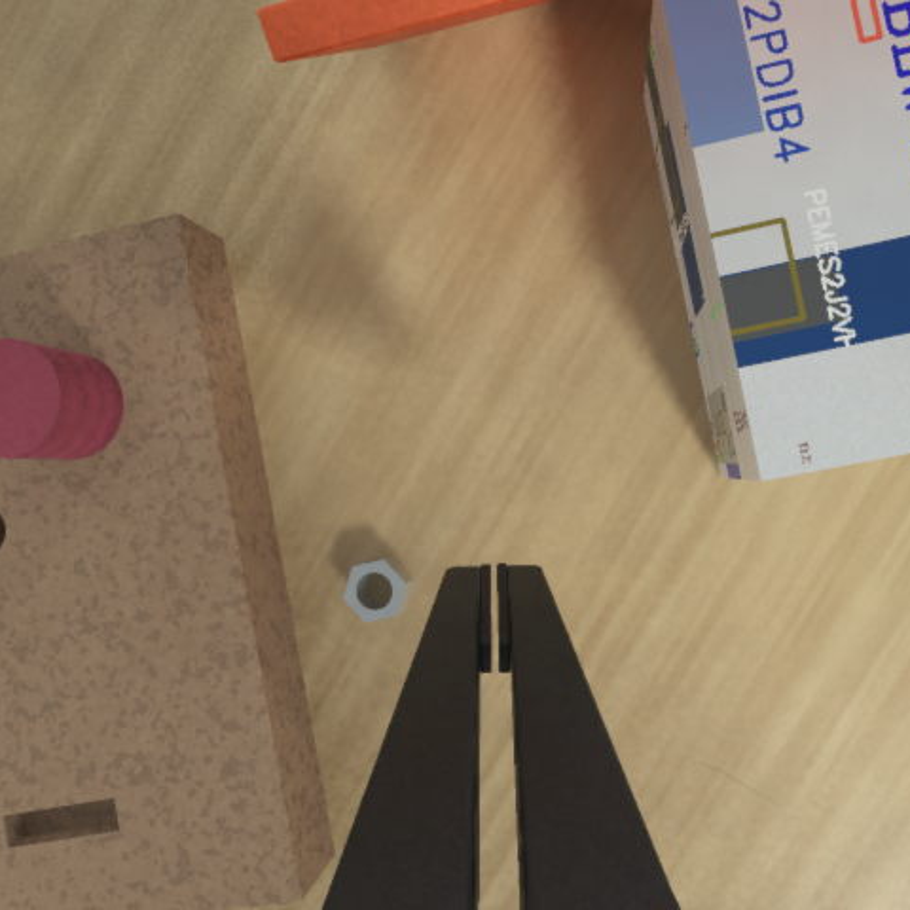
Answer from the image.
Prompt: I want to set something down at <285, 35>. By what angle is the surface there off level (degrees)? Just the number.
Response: 32

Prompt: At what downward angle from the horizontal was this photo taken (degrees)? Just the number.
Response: 78

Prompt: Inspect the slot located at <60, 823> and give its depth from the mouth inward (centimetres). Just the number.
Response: 0.5

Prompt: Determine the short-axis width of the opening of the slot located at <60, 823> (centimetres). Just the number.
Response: 0.7

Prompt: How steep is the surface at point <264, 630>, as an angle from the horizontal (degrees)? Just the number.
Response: 90

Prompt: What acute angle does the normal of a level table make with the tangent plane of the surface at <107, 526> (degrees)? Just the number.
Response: 90

